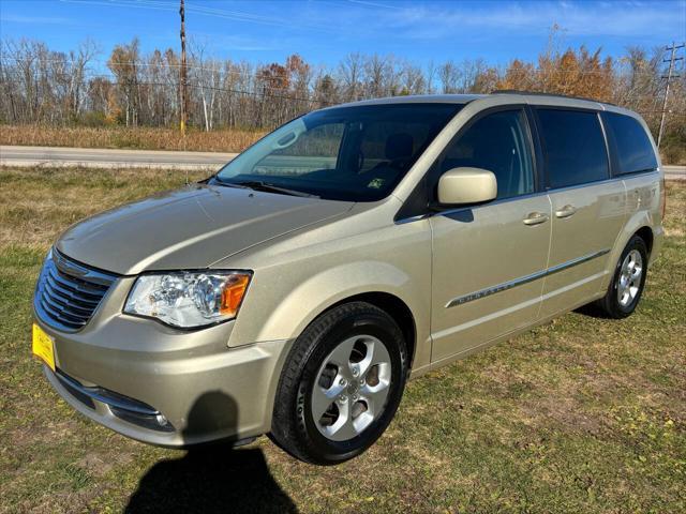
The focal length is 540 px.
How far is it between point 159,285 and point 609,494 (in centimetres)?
225

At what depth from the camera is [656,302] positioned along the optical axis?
5438 mm

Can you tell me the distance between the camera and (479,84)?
155ft

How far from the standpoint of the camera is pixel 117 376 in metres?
2.25

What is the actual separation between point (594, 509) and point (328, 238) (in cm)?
170

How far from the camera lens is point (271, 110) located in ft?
153

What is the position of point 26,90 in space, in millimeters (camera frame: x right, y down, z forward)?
(-21499, -11313, 36688)

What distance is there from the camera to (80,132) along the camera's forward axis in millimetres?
26531

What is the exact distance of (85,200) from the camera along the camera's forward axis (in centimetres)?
917

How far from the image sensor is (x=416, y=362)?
3.00 m

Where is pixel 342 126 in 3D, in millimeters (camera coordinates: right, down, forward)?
(-4, -910, 3775)

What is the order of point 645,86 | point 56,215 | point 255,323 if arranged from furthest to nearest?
point 645,86
point 56,215
point 255,323

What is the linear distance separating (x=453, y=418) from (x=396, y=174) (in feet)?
4.79

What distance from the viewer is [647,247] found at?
5.02 meters

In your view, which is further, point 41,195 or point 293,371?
point 41,195

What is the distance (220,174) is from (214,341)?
6.34ft

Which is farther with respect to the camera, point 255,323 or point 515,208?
point 515,208

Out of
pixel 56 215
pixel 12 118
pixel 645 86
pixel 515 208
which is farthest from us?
pixel 645 86

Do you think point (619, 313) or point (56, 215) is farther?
point (56, 215)

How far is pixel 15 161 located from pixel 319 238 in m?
14.7

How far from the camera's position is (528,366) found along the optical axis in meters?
3.91

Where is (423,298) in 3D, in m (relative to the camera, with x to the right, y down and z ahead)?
(0.43, 0.22, 2.87)

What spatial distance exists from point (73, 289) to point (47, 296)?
294 mm
